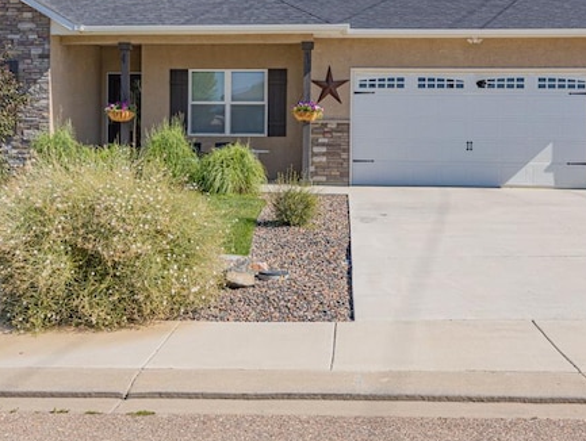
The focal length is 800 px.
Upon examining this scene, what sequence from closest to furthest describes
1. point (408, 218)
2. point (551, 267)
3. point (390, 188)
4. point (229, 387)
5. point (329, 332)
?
point (229, 387) < point (329, 332) < point (551, 267) < point (408, 218) < point (390, 188)

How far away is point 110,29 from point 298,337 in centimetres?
1133

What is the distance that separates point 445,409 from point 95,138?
51.4 feet

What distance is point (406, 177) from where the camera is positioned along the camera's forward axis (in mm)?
17415

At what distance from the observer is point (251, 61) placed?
1824 centimetres

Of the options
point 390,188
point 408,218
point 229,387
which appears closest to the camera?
point 229,387

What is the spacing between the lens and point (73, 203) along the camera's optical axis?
23.2 ft

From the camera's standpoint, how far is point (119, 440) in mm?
4674

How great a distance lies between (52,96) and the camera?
16358 millimetres

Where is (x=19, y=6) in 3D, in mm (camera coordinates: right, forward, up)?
(-5702, 16133, 4473)

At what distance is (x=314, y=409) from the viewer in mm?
5240

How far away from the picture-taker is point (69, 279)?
6884 millimetres

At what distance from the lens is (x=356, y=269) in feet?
30.2

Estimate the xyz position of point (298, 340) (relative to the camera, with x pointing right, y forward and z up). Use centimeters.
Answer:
(4, 668, -99)

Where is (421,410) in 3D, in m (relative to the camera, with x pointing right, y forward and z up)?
(0.82, 5.21, -1.21)

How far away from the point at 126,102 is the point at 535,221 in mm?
8823

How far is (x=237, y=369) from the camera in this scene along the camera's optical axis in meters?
5.85

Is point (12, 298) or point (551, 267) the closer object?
point (12, 298)

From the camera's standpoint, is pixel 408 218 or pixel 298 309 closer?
pixel 298 309

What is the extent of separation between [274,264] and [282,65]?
962 cm

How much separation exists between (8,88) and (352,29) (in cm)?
779

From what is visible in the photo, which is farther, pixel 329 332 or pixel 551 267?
pixel 551 267

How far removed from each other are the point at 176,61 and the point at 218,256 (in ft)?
36.8
